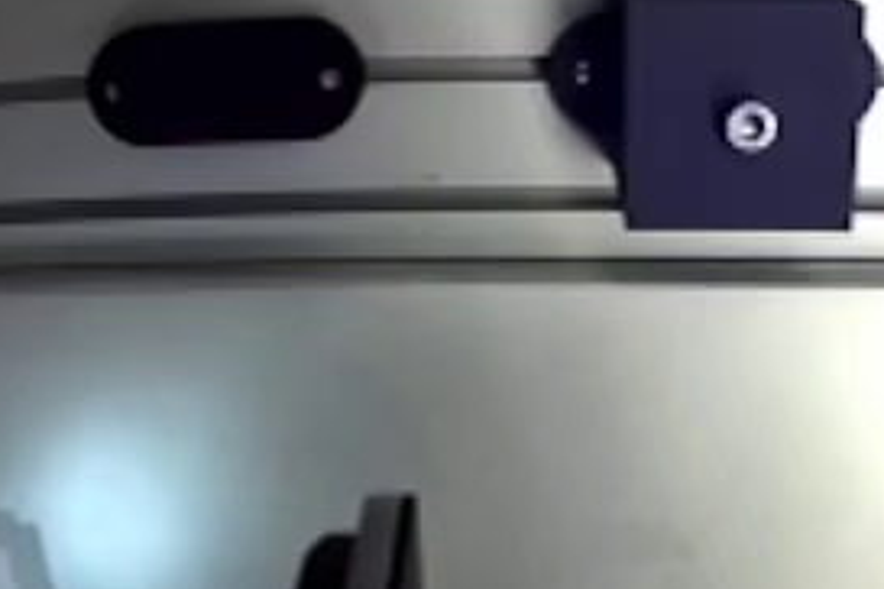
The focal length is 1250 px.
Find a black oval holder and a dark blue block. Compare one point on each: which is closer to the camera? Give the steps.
Black oval holder: pixel (221, 76), depth ≈ 42.8 cm
Dark blue block: pixel (733, 92), depth ≈ 37.1 cm
Compare the depths: 37.1 < 42.8
Answer: dark blue block
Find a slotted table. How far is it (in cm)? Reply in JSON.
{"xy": [532, 500], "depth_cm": 51.3}
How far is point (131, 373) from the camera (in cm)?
49.0
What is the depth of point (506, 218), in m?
0.468
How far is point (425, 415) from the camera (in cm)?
49.7
